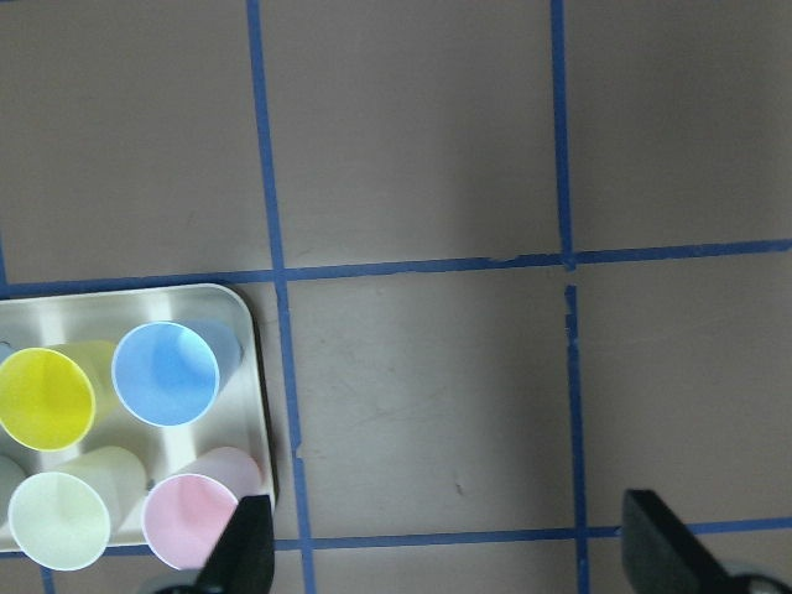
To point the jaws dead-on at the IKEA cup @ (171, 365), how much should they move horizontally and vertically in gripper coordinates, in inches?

7.9 to the left, 1.2 down

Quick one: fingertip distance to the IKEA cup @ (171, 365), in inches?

14.4

